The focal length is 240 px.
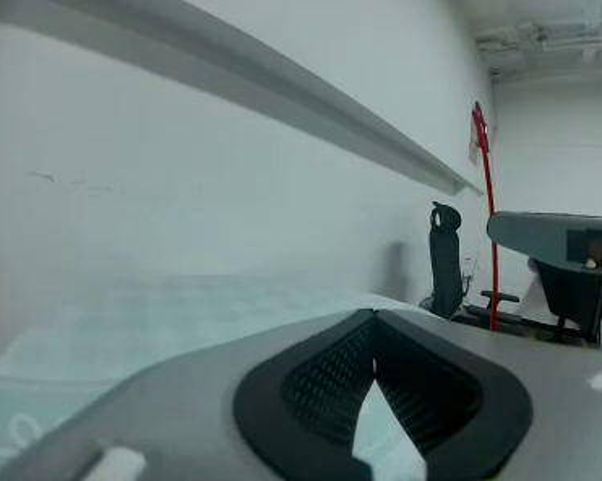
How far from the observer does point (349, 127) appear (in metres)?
1.109

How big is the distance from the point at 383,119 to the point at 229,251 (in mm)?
874

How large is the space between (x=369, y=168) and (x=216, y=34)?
0.954m

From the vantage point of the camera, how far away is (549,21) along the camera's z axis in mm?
881

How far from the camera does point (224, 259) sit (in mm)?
910

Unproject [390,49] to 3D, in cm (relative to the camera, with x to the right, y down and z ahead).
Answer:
(39.4, -94.3, 92.1)

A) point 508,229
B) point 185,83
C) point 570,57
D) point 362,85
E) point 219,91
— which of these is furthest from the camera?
point 570,57

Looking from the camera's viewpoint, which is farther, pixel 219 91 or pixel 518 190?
pixel 518 190

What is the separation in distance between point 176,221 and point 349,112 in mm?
851

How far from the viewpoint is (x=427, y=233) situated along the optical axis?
6.017 ft

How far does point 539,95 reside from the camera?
5.436 ft

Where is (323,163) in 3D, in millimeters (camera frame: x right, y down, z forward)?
(93, -345, 1068)

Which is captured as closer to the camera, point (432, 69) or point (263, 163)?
point (263, 163)

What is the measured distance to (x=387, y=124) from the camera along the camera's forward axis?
104.7 cm

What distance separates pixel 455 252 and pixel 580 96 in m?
2.682

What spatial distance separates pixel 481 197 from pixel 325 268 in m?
2.271

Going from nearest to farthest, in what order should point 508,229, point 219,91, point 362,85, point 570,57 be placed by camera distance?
point 508,229 < point 219,91 < point 362,85 < point 570,57

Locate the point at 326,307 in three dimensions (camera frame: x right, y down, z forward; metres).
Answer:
(0.073, 0.206, 0.752)

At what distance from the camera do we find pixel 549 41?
1.088 metres

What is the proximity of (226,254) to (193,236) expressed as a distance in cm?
13.2

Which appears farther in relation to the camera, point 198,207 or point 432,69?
point 432,69

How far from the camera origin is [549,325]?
171.6 cm

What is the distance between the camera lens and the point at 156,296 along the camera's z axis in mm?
647
